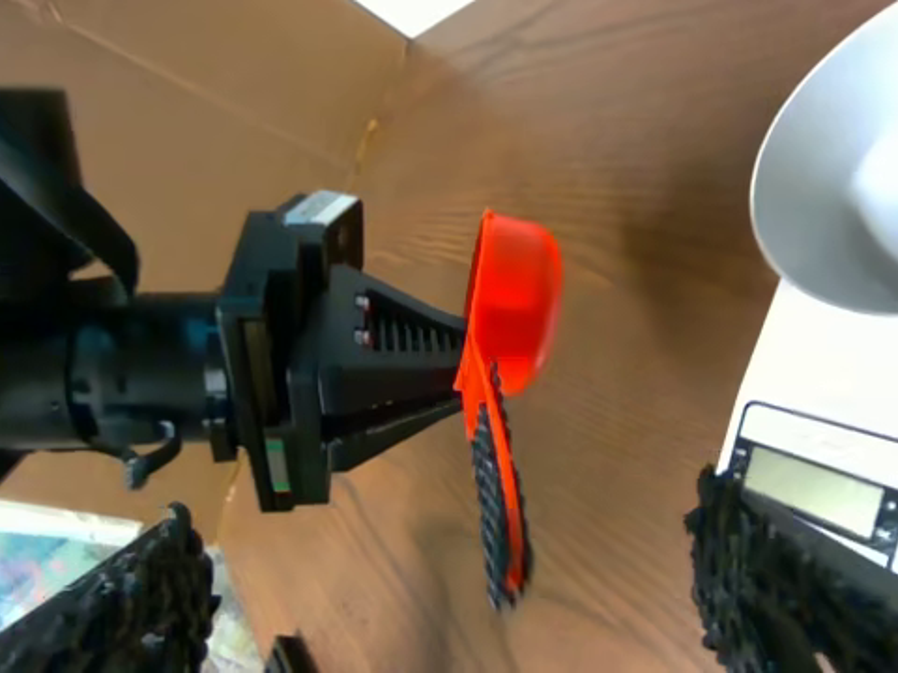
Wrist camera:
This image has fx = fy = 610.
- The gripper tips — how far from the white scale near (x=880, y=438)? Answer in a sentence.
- Right now, the white scale near (x=880, y=438) is 21 centimetres from the gripper tips.
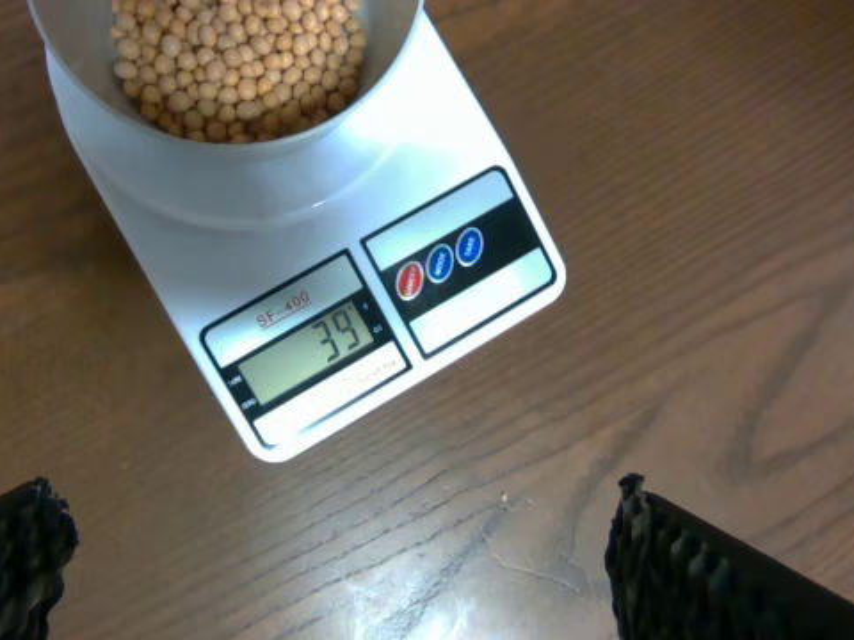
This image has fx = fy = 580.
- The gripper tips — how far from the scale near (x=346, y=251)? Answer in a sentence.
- Right now, the scale near (x=346, y=251) is 15 centimetres from the gripper tips.
